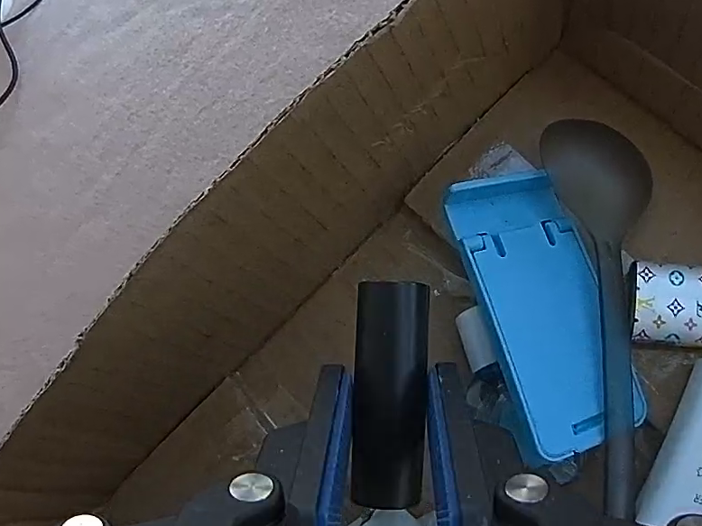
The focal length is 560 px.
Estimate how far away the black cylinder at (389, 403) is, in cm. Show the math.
Physical size ≈ 5.3 cm
Edges: (384, 508), (395, 281)
Size in pixels = √((395 − 384)² + (508 − 281)²) = 227 px
Distance from the camera = focal length × physical size ÷ size in pixels = 560 × 5.3 ÷ 227 = 13.1 cm
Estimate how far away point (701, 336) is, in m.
0.130
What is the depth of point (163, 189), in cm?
21.6
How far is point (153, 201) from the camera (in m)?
0.216
